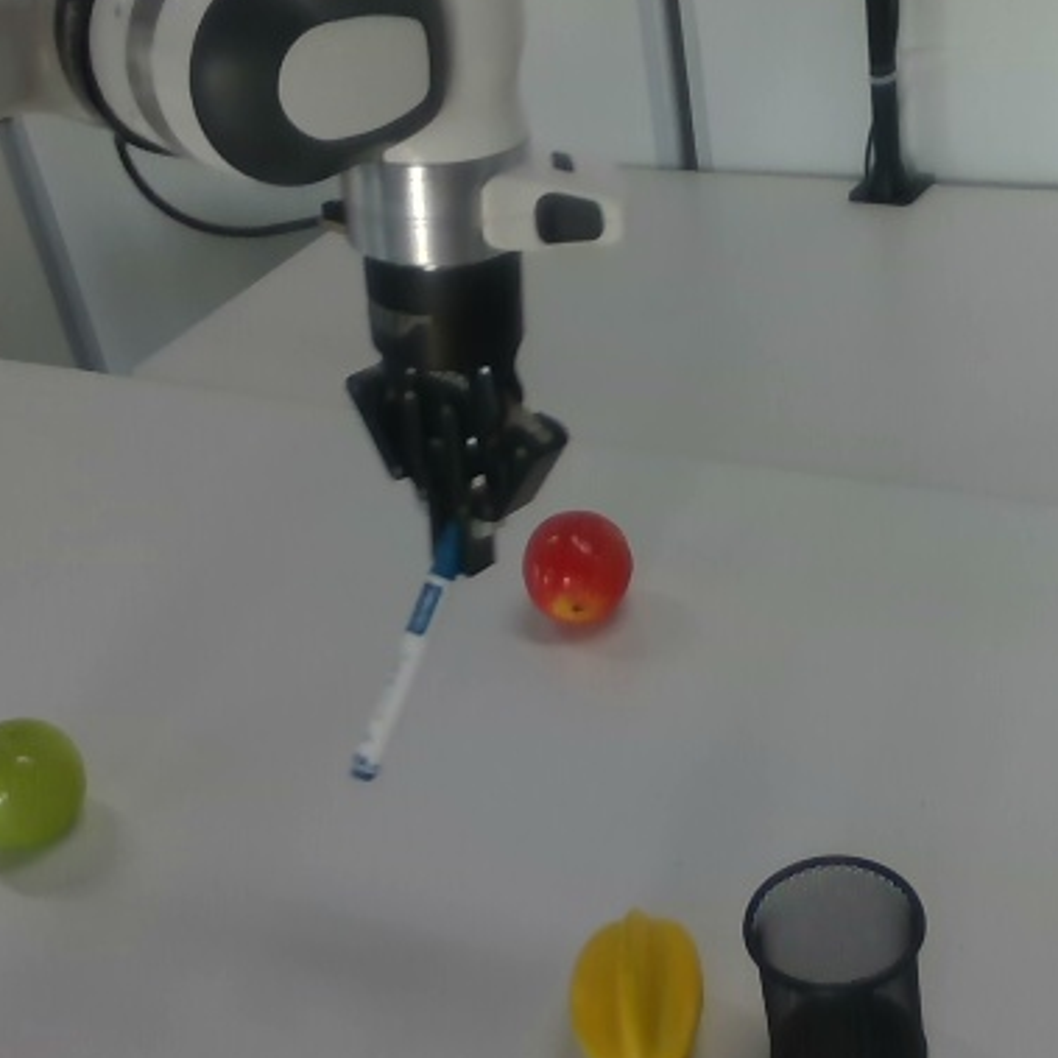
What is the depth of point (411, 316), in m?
0.778
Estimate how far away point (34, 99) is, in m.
0.710
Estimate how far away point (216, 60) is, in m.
0.636
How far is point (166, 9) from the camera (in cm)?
64.6
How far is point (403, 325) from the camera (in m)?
0.782
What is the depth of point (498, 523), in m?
0.866
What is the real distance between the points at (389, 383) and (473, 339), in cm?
8.3
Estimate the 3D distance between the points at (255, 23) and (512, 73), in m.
0.141
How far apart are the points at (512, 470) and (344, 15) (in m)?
0.241
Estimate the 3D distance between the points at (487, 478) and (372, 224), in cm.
15.8
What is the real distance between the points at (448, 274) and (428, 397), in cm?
7.8
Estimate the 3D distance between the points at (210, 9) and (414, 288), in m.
0.170
